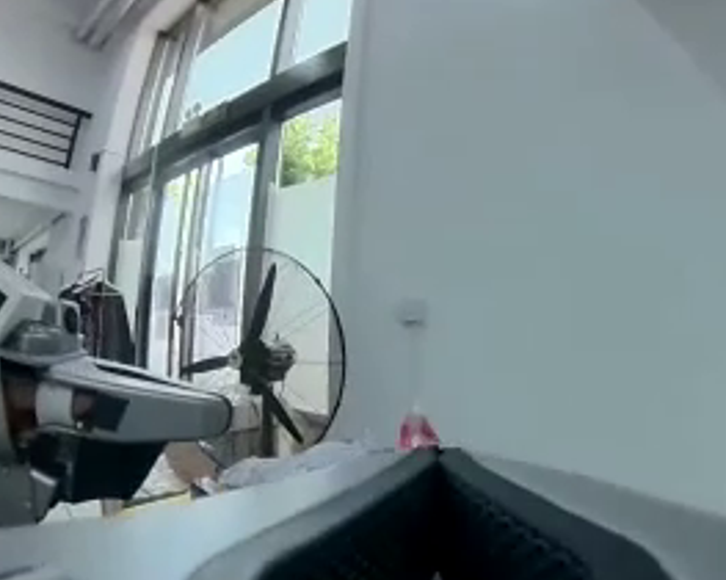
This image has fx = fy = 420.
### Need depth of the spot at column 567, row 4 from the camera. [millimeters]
The spot at column 567, row 4 sits about 1086 millimeters away.

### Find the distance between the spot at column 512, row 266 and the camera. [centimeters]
118 centimeters from the camera.

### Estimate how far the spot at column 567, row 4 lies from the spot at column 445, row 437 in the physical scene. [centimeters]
~148 centimeters

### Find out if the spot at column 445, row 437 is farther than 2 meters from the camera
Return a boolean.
false

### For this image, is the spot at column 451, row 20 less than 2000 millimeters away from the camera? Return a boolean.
true

